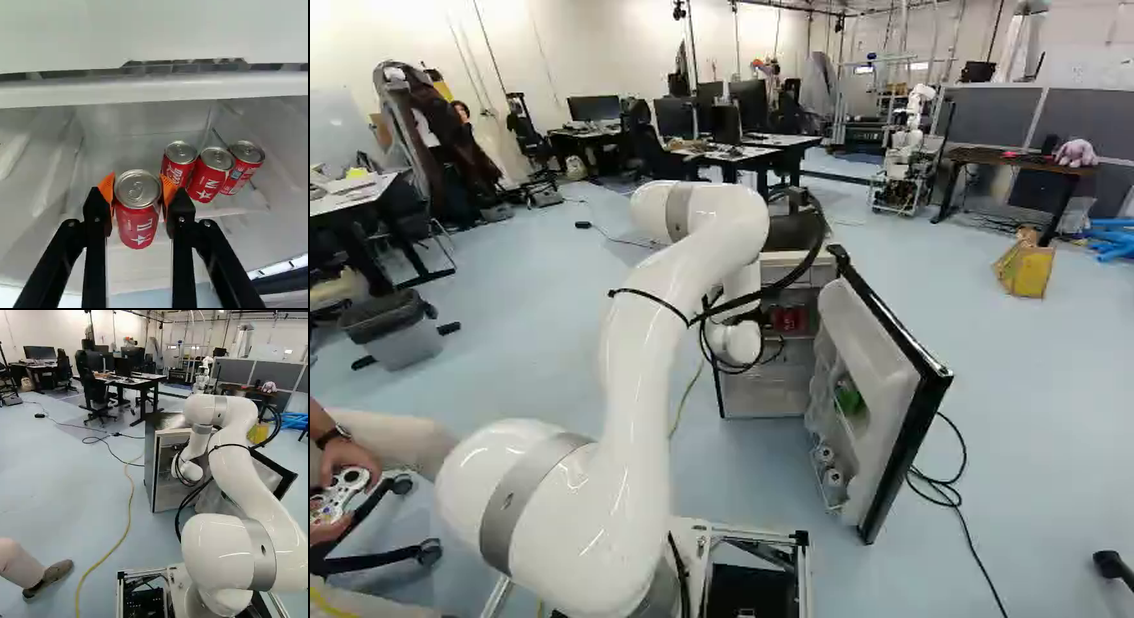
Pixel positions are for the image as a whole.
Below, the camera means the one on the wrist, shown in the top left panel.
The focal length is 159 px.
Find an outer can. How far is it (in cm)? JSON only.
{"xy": [243, 168], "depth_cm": 25.7}
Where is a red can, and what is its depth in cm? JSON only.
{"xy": [138, 218], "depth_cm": 16.4}
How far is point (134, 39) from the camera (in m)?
0.091
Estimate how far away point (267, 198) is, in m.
0.300
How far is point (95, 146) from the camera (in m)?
0.485
